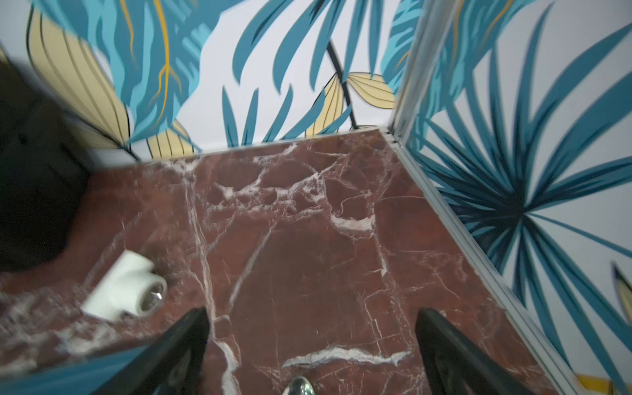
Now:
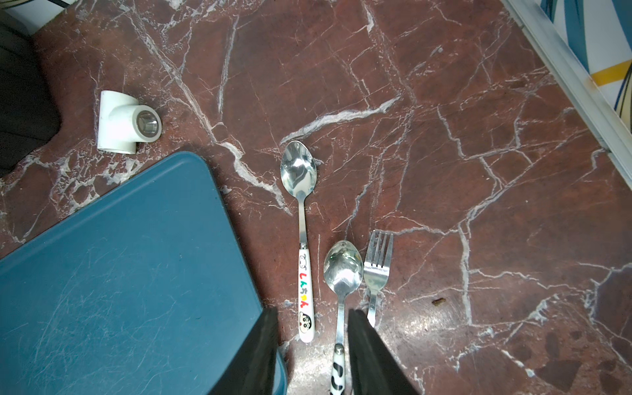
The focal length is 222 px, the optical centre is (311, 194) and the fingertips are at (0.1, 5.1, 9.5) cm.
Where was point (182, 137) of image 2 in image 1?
[178, 317]
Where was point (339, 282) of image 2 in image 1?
out of view
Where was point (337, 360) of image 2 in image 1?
out of view
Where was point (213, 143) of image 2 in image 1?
[209, 338]
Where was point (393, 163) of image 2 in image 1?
out of view
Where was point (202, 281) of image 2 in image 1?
out of view
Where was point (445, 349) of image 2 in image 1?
out of view
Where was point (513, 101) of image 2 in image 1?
out of view
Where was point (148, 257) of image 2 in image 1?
out of view
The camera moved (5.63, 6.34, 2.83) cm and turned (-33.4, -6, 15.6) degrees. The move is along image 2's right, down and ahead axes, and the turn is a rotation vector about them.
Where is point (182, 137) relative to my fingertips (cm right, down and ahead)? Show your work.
Match in image 1: (178, 317)
Lens distortion: small, but non-square pixels can throw off triangulation
Estimated depth ≈ 26.7 cm
Right of the camera ≈ -15.6 cm
Down from the camera ≈ -6.5 cm
Offset = (right, down, depth) − fingertips = (-15.6, -6.5, 26.7) − (0.1, 5.1, 9.5) = (-15.7, -11.6, 17.2) cm
Would closing now pinch that exact spot? no
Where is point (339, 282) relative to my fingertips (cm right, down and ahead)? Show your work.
Match in image 1: out of view, so can't triangulate
Estimated depth ≈ 20.0 cm
Right of the camera ≈ 2.5 cm
Down from the camera ≈ 7.4 cm
Offset = (right, down, depth) − fingertips = (2.5, 7.4, 20.0) − (0.1, 5.1, 9.5) = (2.4, 2.3, 10.5) cm
Would closing now pinch that exact spot? no
